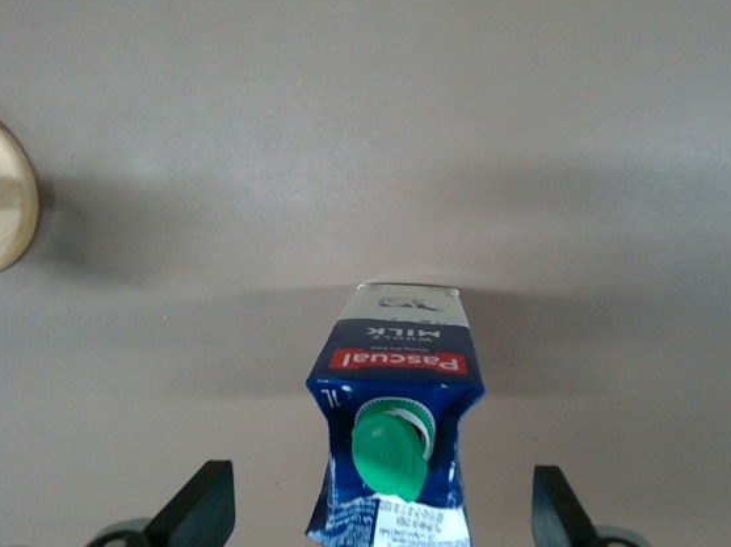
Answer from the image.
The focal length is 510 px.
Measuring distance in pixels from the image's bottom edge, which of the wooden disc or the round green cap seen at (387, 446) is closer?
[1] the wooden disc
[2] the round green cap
2
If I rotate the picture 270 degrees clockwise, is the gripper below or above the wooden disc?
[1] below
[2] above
2
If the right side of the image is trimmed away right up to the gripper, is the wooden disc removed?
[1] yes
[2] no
2
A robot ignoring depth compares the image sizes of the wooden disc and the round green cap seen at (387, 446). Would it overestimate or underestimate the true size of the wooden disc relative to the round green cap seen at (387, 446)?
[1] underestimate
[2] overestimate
1
